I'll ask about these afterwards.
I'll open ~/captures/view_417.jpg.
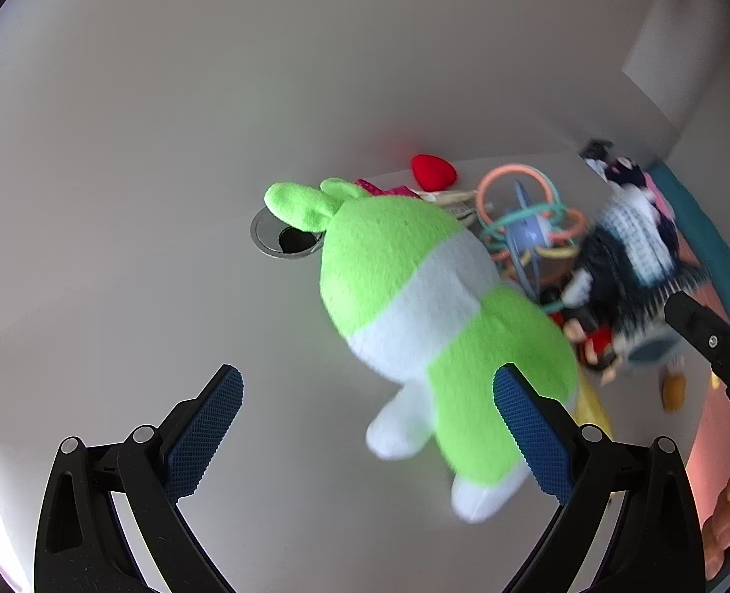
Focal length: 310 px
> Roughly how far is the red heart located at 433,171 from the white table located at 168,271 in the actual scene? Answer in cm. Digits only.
24.5
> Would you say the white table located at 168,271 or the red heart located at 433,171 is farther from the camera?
red heart
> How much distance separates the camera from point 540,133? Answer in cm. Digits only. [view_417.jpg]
34.2
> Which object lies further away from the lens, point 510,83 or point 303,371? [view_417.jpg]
point 510,83
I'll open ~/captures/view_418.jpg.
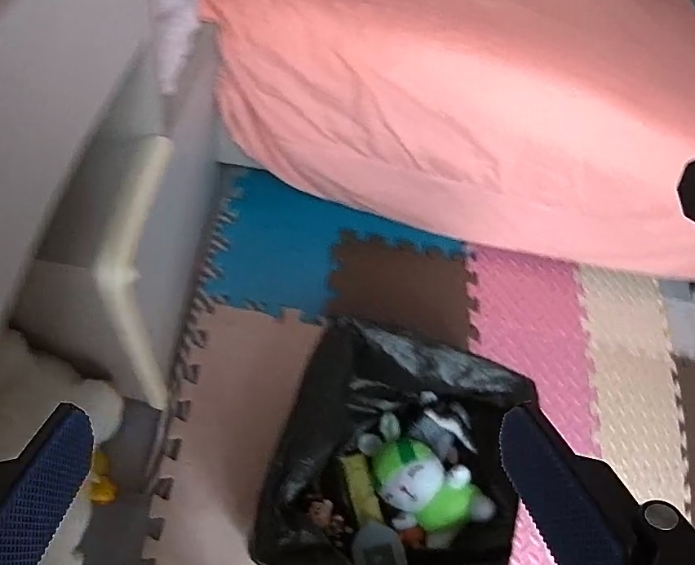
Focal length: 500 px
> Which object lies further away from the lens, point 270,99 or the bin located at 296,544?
point 270,99
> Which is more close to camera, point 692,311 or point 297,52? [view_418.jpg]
point 297,52
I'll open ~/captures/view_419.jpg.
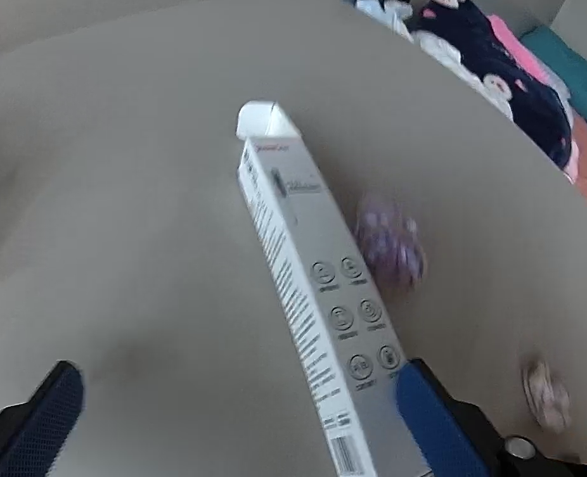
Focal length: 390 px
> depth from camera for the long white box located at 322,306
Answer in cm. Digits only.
12.5
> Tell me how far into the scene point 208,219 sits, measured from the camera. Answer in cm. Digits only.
16.3
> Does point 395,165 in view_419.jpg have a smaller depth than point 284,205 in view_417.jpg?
No
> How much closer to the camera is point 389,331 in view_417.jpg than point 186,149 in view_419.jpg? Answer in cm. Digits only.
3.9
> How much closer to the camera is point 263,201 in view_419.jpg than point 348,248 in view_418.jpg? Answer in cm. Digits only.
86.0
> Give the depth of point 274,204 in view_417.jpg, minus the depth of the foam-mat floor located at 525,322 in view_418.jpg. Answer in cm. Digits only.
-81.8
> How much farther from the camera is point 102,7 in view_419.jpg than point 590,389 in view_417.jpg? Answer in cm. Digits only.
4.8
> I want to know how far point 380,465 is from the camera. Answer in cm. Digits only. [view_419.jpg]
10.1
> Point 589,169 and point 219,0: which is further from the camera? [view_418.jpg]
point 589,169
